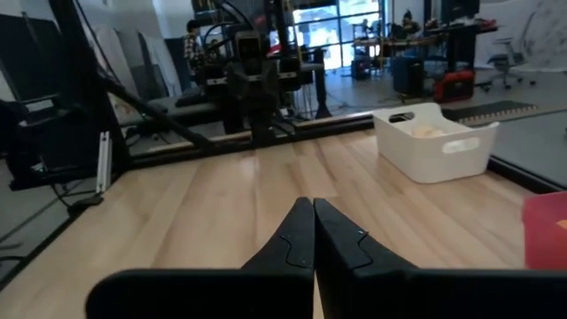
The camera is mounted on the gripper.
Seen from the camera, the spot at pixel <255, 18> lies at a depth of 98.3cm.
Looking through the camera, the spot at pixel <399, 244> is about 33.9cm away.
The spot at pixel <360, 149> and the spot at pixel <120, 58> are 418.0cm apart.
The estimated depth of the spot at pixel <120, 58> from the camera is 380.0cm.
